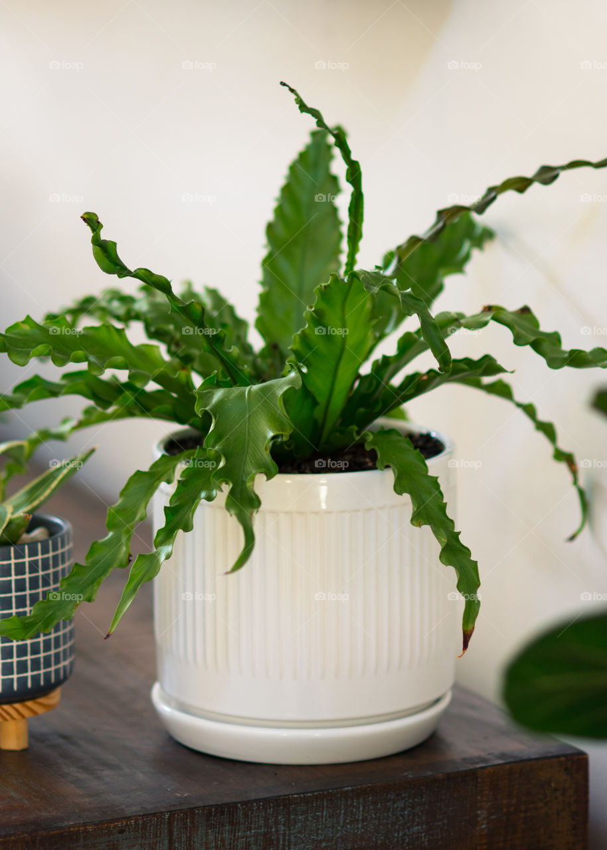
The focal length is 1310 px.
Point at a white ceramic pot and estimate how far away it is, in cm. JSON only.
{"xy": [308, 625], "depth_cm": 62.7}
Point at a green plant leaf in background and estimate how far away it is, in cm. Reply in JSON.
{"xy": [298, 246], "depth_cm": 71.6}
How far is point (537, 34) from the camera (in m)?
0.73
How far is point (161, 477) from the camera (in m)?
0.63
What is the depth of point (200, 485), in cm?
59.3
